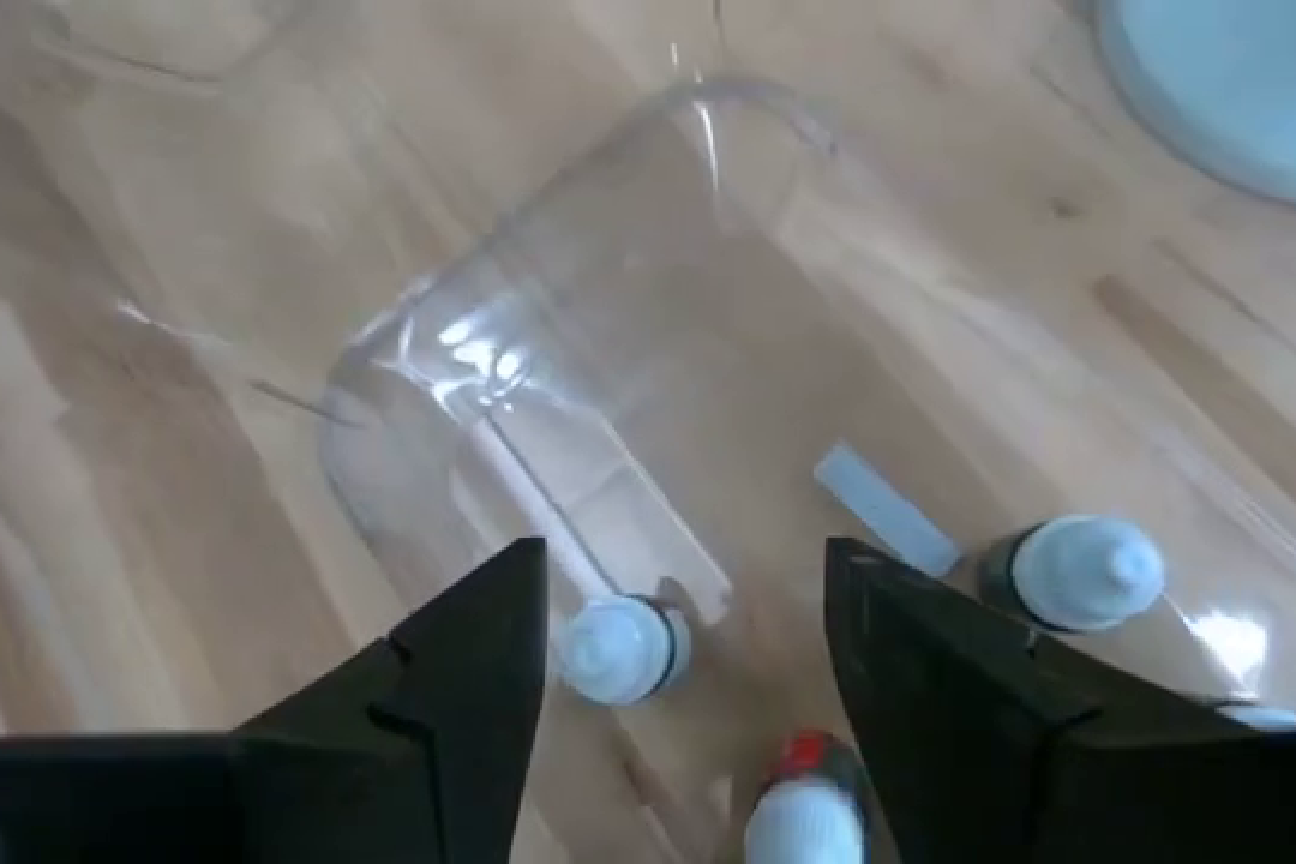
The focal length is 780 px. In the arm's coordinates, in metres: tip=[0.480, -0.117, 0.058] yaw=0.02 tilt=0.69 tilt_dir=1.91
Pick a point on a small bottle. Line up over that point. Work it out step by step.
Small bottle: pixel (620, 649)
Going straight down, the gripper lands at: (742, 601)
Offset right in the image ≈ -0.014 m
Offset up in the image ≈ -0.011 m
Image right, in the arm's axes = (cos(yaw), sin(yaw)) = (cos(0.02), sin(0.02)) = (1.000, 0.020)
Image up, in the arm's axes = (-sin(yaw), cos(yaw)) = (-0.020, 1.000)
Move = offset right · image right + offset up · image up = -0.014 · (1.000, 0.020) + (-0.011) · (-0.020, 1.000) = (-0.014, -0.011) m
New position = tip + move = (0.480, -0.117) + (-0.014, -0.011) = (0.466, -0.128) m
Length of the move = √((-0.014)² + (-0.011)²) = 0.018 m
Lined up before the move (within 0.02 m)? 0.018 < 0.02, so yes
